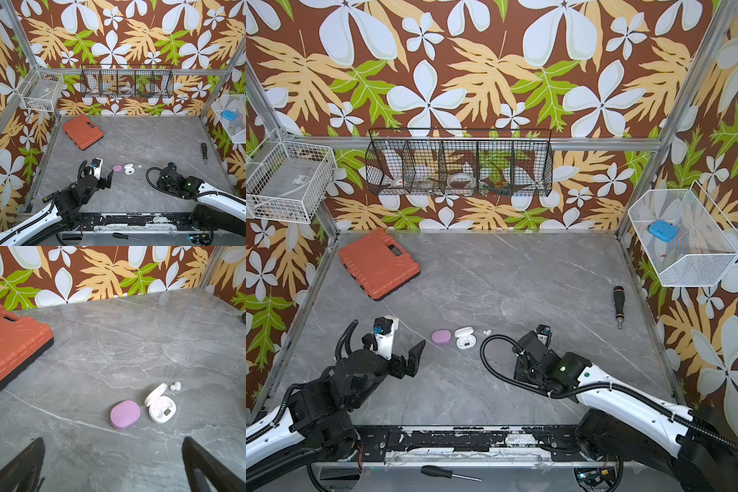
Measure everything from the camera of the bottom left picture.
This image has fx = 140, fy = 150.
1. how far forward along the gripper's axis is the shut lilac case at (x=125, y=414) relative to the finger tips
Reply in plain English.
12.8 cm more.
2. Sideways, where's the shut lilac case at (x=125, y=414) compared to the fingertips? Reply in plain English.
From here, 2.6 cm right.
